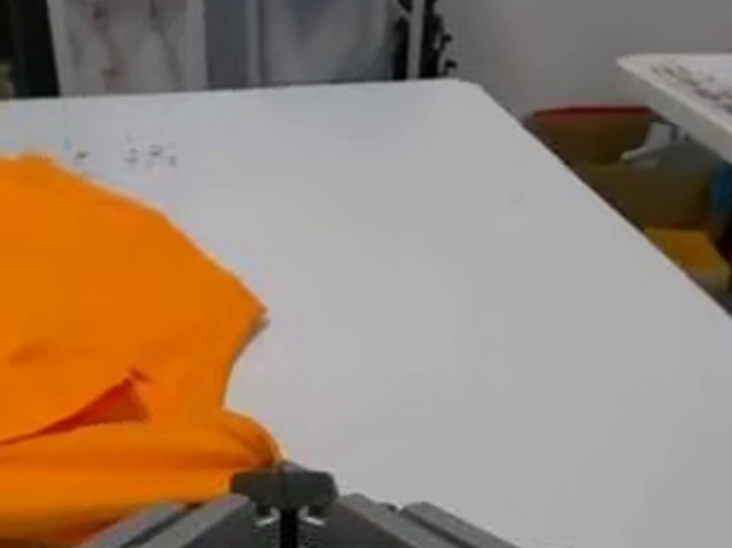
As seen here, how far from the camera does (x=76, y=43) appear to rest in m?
1.460

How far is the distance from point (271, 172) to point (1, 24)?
4.979 feet

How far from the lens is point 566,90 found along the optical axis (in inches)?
84.61

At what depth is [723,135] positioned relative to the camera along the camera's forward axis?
50.7cm

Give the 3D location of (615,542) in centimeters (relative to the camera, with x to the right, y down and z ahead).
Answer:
(8.0, 8.8, 26.5)

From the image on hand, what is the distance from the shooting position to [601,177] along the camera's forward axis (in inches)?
74.36

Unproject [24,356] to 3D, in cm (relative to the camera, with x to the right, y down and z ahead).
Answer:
(-15.1, 3.6, 32.1)

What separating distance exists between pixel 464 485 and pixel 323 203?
0.248 m

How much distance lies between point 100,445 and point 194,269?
14.9 cm

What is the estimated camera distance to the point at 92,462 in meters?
0.249

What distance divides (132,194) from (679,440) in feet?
1.128

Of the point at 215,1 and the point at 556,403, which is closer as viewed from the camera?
the point at 556,403

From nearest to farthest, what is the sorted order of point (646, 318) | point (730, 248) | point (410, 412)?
point (410, 412) < point (646, 318) < point (730, 248)

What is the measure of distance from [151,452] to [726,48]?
2257mm

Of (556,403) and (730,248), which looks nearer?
(556,403)

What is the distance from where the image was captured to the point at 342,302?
389mm

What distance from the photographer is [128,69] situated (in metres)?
1.519

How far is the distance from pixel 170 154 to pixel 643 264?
32.4 centimetres

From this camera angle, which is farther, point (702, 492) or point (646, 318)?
point (646, 318)

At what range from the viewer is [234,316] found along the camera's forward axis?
0.357 metres

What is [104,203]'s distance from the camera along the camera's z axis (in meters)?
0.447

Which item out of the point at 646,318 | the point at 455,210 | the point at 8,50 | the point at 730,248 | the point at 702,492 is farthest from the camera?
the point at 730,248

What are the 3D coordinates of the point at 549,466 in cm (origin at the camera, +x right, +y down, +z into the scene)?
(6.6, 7.1, 29.5)
